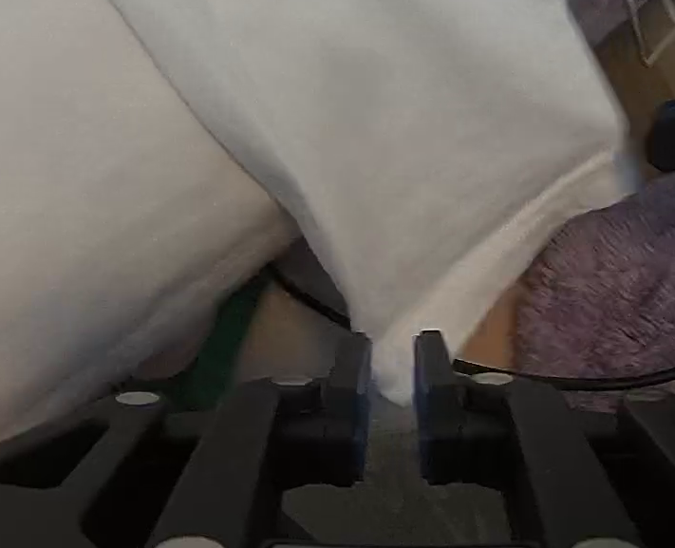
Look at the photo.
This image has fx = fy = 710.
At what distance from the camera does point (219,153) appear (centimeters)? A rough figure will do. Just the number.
18
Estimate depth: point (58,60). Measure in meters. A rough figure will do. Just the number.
0.16
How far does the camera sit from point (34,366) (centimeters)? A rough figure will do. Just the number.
16
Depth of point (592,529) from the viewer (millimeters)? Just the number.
64
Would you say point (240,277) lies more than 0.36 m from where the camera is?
No
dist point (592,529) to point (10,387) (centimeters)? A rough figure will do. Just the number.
14
